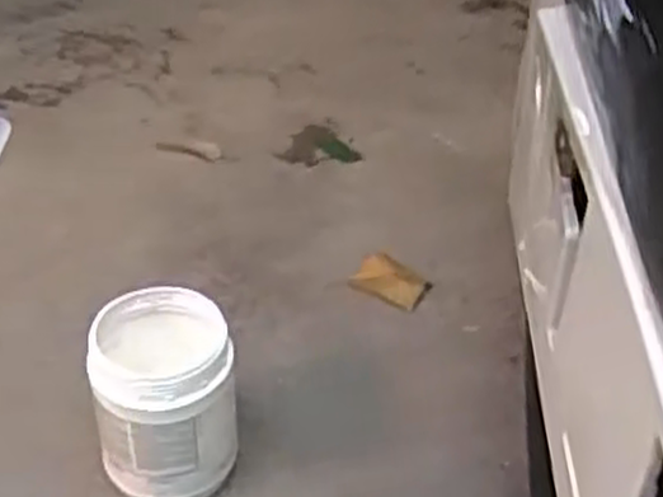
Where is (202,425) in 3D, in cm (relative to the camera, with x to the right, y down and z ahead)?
(-8.6, 11.8, 66.1)

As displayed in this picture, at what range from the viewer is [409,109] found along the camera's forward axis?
1177 millimetres

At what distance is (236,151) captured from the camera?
1.115 meters

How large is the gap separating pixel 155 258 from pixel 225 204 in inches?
5.69

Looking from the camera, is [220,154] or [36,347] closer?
[36,347]

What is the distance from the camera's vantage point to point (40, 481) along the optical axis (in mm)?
740

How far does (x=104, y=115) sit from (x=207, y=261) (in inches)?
11.86

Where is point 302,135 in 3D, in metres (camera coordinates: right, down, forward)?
(-0.033, -0.129, 1.126)

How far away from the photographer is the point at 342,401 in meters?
0.811

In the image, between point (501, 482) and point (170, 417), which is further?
point (501, 482)

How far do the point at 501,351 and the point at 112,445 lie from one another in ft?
1.148

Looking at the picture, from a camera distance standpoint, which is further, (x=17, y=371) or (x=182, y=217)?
(x=182, y=217)

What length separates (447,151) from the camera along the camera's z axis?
1.157 m

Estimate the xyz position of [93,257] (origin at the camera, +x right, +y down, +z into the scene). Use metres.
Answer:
(-0.218, 0.008, 0.900)

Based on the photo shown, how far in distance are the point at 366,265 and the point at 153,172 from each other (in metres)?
0.258

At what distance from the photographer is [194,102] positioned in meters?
1.141

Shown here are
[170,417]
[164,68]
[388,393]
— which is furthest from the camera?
[164,68]

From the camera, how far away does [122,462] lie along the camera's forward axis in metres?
0.673

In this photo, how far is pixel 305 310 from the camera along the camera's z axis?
0.887 meters

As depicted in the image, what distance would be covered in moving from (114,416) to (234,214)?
1.298 ft

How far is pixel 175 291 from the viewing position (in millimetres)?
698

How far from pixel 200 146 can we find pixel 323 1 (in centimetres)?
48.5

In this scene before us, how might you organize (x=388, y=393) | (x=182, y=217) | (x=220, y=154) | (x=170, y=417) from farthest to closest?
(x=220, y=154) > (x=182, y=217) > (x=388, y=393) > (x=170, y=417)
